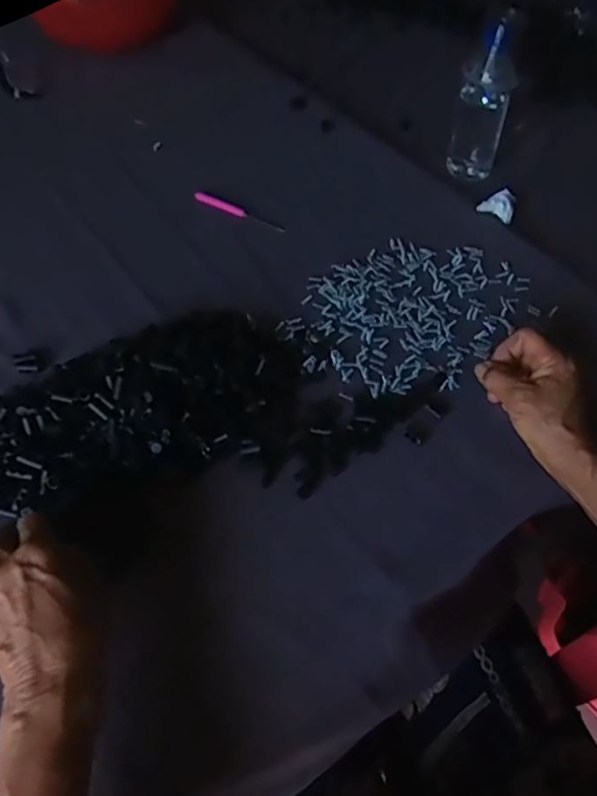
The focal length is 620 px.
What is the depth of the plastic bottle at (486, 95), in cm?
72.8
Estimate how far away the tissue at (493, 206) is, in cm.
70.9
